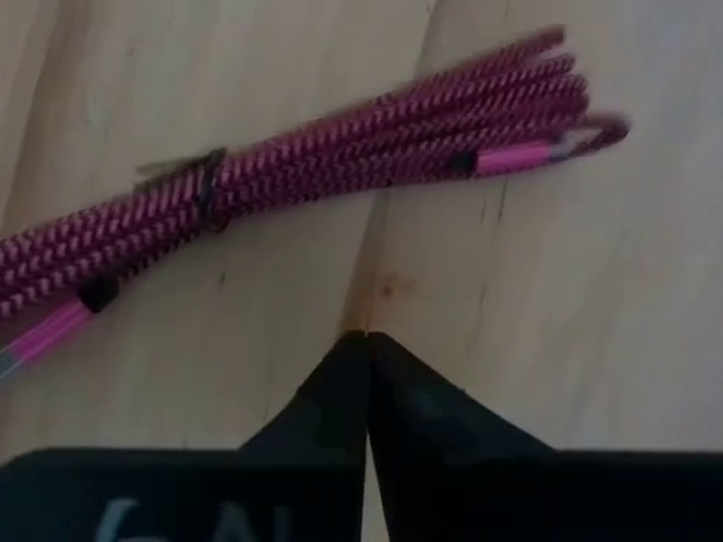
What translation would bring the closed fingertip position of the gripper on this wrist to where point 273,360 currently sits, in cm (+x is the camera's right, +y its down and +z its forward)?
(-2.3, 0.1, 0.3)

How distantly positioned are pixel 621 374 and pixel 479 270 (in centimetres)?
5.0

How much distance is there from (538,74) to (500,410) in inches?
3.22

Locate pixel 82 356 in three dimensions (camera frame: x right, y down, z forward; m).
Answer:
(-0.062, 0.019, 0.103)

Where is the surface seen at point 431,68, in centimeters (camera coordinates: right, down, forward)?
(1.6, -4.8, 11.8)

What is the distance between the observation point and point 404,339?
0.395ft

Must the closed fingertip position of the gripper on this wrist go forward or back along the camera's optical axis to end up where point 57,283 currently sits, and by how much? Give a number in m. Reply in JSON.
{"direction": "back", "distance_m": 0.017}

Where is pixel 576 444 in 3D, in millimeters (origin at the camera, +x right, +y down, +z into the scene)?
(57, 46, 133)

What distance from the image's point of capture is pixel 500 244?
0.409 ft

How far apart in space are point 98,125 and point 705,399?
0.562 feet

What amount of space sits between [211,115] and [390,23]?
4.7 cm

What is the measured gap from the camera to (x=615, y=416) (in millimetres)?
135

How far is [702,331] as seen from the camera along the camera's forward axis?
5.49 inches

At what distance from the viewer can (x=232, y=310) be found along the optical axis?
0.11 metres

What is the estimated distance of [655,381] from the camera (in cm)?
13.7

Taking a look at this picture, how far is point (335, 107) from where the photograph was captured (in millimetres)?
113

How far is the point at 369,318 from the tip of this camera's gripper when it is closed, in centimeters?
1.2

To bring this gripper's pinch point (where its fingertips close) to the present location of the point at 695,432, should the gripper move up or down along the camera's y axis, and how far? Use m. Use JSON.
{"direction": "down", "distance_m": 0.025}

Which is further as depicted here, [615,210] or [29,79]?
[615,210]

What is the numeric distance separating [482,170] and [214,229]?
6.2 cm

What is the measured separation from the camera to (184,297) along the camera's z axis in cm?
10.8

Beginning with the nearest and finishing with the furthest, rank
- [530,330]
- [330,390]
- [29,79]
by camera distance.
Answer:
1. [330,390]
2. [29,79]
3. [530,330]

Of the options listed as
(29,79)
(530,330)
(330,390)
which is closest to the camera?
(330,390)

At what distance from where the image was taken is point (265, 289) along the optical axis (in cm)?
11.2

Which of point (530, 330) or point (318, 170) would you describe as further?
point (530, 330)

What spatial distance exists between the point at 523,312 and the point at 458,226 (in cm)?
2.8

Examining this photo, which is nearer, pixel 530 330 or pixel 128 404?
pixel 128 404
